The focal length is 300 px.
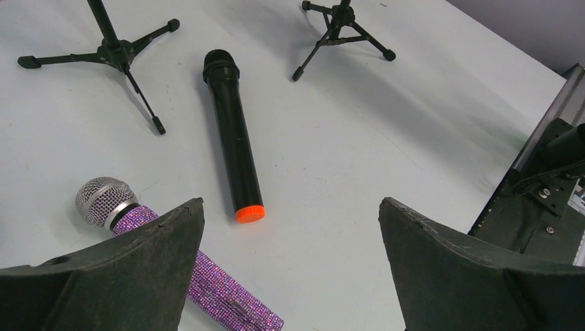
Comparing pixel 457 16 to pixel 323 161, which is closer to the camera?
pixel 323 161

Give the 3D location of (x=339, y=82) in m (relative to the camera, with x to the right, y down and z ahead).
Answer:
(0.072, -0.135, 0.478)

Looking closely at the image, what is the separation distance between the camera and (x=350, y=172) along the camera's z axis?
15.77 inches

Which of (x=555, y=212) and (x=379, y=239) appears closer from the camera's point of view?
(x=379, y=239)

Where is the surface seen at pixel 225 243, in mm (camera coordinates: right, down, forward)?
(-76, 86, 329)

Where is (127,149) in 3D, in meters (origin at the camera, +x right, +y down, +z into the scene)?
(-0.204, -0.020, 0.361)

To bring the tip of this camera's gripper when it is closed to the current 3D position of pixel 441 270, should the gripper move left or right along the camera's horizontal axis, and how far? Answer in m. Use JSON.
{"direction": "right", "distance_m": 0.045}

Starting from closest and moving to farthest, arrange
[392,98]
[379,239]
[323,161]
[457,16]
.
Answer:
[379,239] < [323,161] < [392,98] < [457,16]

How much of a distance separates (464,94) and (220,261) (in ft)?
1.601

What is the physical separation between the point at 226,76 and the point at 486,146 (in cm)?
41.2

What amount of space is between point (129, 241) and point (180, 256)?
31 mm

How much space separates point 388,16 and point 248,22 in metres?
0.284

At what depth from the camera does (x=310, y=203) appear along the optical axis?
369mm

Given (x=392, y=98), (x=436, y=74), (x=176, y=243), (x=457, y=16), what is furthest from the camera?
(x=457, y=16)

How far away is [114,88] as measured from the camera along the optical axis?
0.400 m

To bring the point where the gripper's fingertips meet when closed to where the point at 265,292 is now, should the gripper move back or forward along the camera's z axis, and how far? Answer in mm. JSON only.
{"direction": "forward", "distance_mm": 162}

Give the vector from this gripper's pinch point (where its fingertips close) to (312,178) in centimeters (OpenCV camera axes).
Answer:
(2.5, -0.3, 23.7)

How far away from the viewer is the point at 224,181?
1.190 feet

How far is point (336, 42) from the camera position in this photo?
1.672 feet

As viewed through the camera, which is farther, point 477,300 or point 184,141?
point 184,141

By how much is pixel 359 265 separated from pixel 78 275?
12.58 inches

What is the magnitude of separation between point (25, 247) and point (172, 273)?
0.292m

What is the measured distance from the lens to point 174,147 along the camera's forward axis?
0.373m

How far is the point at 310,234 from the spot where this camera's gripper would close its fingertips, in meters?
0.211

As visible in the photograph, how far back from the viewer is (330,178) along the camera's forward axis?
390 mm

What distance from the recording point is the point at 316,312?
0.311 metres

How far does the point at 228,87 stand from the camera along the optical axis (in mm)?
385
